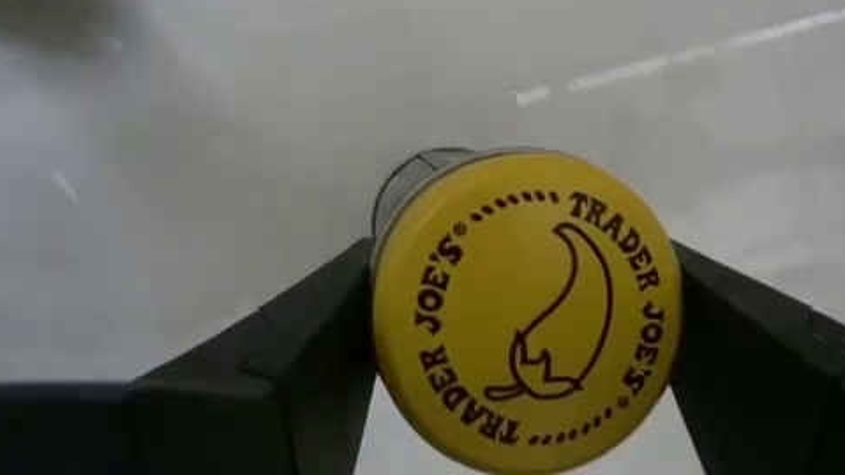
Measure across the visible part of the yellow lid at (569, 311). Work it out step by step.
True span ~ 4.7 cm
Edges: (371, 311), (681, 311)
Apparent span = 681 - 371 = 310 px
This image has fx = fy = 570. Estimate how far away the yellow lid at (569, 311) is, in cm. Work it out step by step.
Distance from the camera = focal length * true span / apparent span = 570 * 4.7 / 310 = 8.6 cm
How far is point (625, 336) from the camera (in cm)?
8.5
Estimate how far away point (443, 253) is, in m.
0.082
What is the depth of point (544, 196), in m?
0.083
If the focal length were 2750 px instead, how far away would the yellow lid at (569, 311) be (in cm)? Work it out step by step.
Distance from the camera = focal length * true span / apparent span = 2750 * 4.7 / 310 = 41.7 cm
